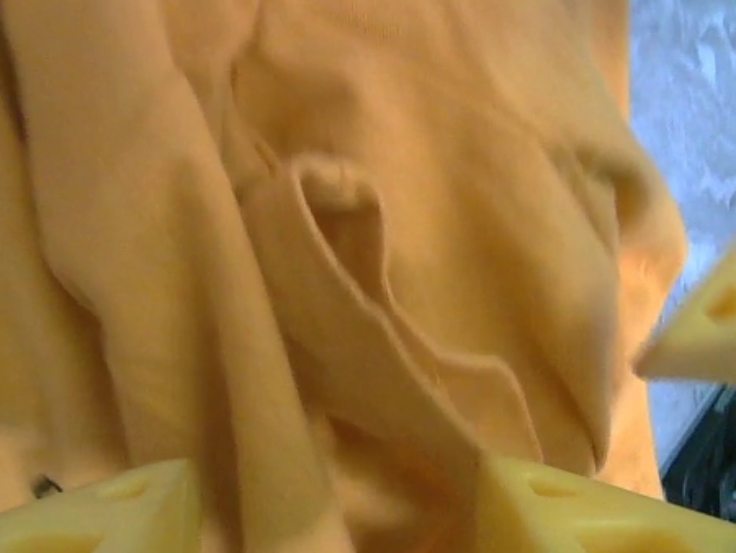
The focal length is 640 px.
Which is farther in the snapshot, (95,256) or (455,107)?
(455,107)

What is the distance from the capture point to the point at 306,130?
121 millimetres

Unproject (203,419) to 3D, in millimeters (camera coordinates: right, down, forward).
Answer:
(-25, 21, 95)

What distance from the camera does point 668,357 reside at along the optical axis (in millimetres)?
116

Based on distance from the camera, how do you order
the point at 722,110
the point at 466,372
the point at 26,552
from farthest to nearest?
the point at 722,110, the point at 466,372, the point at 26,552

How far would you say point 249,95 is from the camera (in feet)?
0.39

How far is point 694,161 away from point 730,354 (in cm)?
30.0

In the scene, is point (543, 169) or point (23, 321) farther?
point (543, 169)

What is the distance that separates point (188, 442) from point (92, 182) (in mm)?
41

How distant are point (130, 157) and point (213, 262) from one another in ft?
0.06

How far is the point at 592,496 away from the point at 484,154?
0.07m

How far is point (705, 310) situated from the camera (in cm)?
11.8

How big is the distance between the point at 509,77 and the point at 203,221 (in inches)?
2.95

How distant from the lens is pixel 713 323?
0.12 meters

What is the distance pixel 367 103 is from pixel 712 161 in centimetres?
35.0

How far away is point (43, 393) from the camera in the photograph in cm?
10.8

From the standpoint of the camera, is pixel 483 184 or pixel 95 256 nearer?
pixel 95 256

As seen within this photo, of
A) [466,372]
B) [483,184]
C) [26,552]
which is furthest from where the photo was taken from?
[483,184]

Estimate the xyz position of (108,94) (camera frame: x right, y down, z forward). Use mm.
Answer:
(-37, -26, 88)

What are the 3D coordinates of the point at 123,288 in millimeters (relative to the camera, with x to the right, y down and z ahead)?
(-35, 2, 91)

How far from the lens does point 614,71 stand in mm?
278

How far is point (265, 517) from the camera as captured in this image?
0.308 ft

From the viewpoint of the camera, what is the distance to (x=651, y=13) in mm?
319
